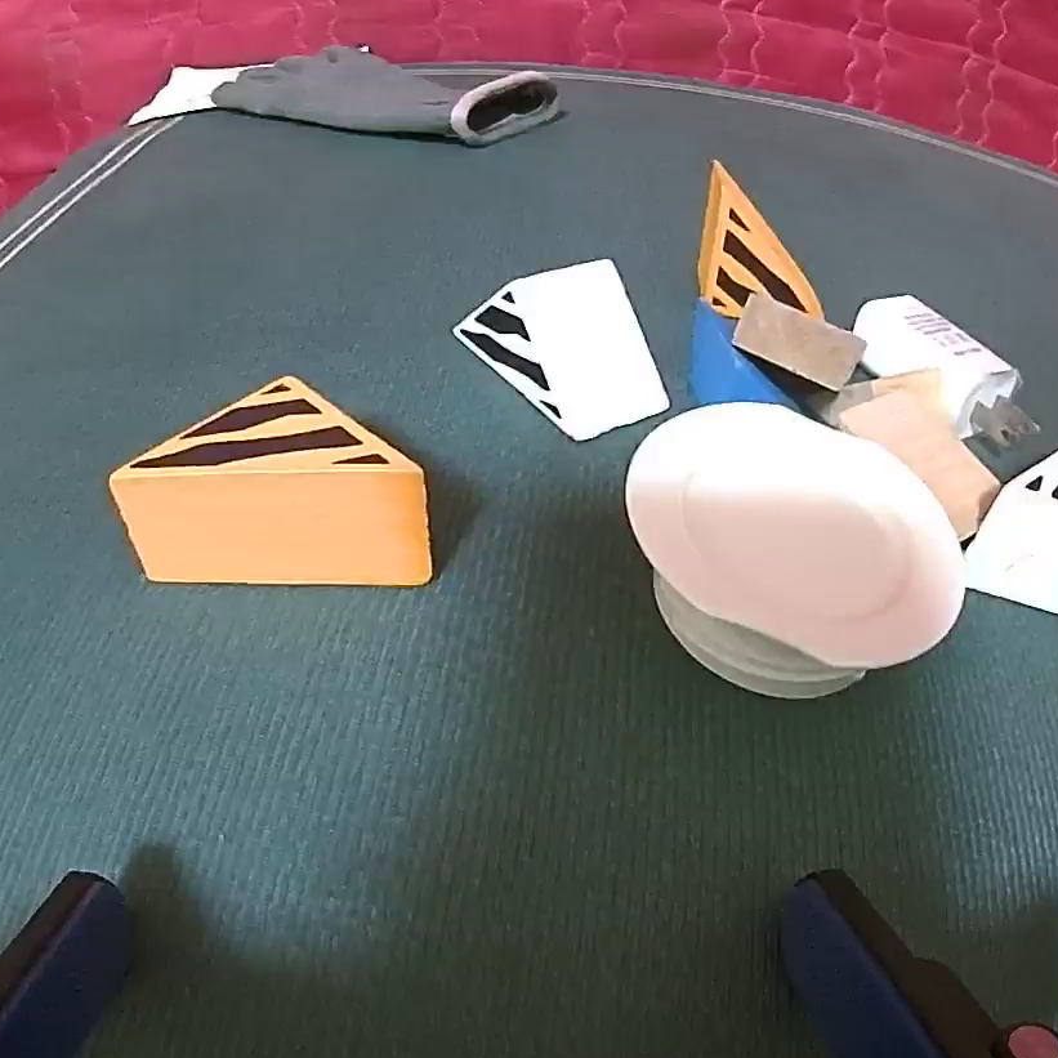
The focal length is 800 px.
**Question:** In this image, is the orange striped wedge narrower than 0.09m? (Y/N)
**Answer:** Y

**Question:** Which one is deeper in the image, the grey glove or the white ceramic bowl? Reply in plain English.
**Answer:** Farther: the grey glove

